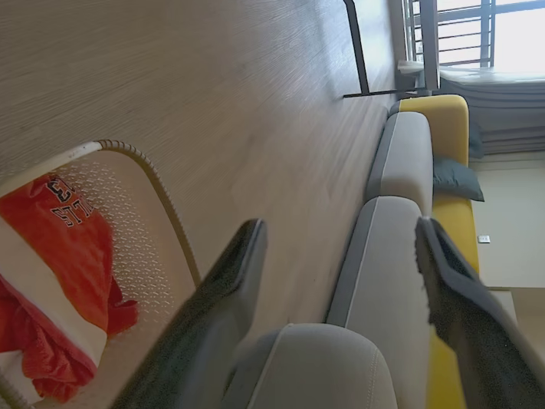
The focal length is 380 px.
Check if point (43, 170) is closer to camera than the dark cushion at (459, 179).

Yep.

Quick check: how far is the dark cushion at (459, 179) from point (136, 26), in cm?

A string stretched from the dark cushion at (459, 179) to point (136, 26) would measure 261.7 cm.

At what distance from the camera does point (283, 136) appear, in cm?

The range from the camera to point (283, 136) is 116.9 cm.

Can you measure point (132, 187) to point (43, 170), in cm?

Going straight from point (132, 187) to point (43, 170) covers 14.0 cm.

